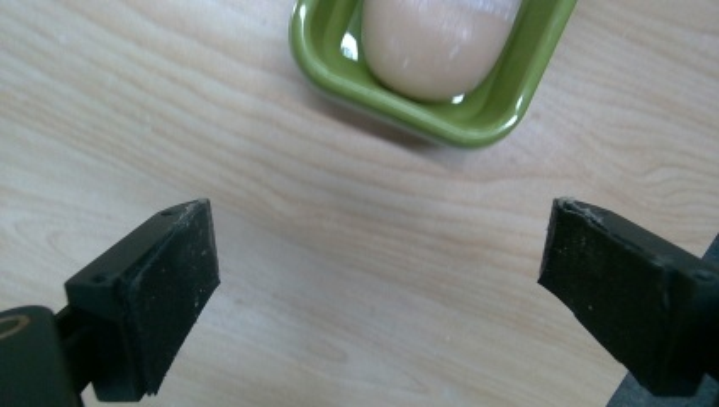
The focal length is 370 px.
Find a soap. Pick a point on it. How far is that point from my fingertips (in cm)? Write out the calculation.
Where the fingertips would meet: at (388, 224), depth ≈ 11.2 cm
Soap: at (436, 43), depth ≈ 13.1 cm
Ahead = object depth − fingertip depth = 13.1 − 11.2 = 1.9 cm
Right of the fingertips ≈ 1.9 cm
Down from the fingertips ≈ -6.4 cm
Straight-line distance = √(ahead² + right² + down²) = √(1.9² + 1.9² + (-6.4)²) = 6.9 cm
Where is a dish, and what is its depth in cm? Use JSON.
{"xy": [323, 68], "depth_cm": 13.1}
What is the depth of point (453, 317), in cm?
19.4
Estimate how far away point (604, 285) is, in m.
0.074
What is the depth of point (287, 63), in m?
0.162
